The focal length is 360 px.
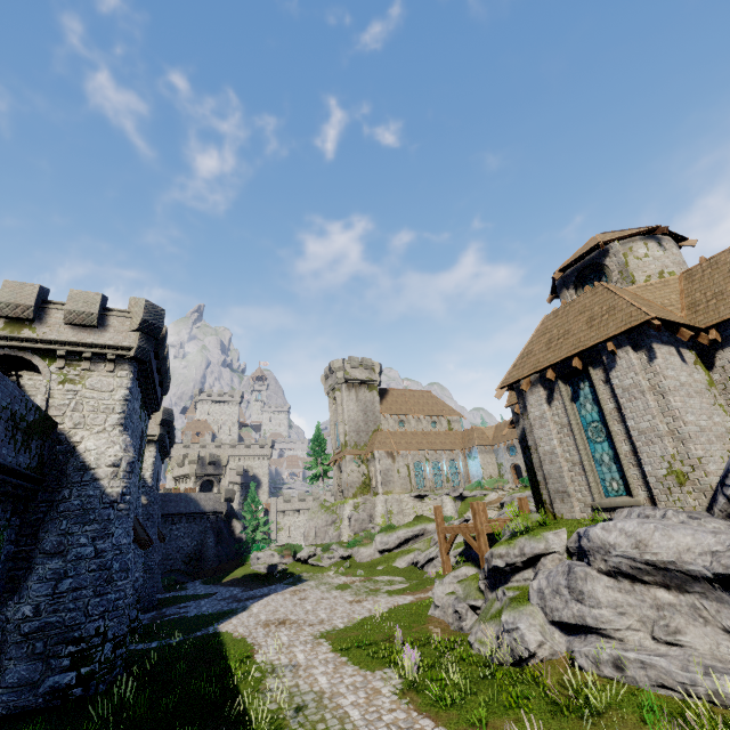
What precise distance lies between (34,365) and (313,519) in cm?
4343

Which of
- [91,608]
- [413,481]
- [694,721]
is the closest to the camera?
[694,721]

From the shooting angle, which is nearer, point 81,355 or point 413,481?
point 81,355

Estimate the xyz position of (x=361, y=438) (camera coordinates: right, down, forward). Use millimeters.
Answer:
(-576, 10614, 52656)

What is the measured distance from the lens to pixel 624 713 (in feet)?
26.2

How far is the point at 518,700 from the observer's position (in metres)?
9.28

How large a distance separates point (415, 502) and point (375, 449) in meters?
8.42

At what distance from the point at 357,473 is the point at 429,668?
38.8 meters

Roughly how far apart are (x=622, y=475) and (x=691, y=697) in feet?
20.7

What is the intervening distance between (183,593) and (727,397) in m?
43.2

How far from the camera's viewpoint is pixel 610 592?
993 centimetres

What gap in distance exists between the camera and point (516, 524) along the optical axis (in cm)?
1371

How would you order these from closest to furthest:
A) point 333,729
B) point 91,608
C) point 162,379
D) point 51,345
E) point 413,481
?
point 333,729
point 91,608
point 51,345
point 162,379
point 413,481

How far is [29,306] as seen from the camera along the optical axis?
1717 centimetres

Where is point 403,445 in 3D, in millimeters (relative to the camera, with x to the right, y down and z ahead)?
(5398, 11360, 51562)

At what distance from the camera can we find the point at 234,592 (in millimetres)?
32688

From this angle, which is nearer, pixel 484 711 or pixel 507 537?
pixel 484 711

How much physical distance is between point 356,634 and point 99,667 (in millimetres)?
10034

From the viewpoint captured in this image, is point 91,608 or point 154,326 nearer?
point 91,608

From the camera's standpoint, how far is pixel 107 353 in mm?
18297

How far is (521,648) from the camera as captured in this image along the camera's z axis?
985 centimetres

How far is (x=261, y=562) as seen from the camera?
4275 cm

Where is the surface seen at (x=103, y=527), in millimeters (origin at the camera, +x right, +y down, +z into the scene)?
(-11139, 6916, 15531)
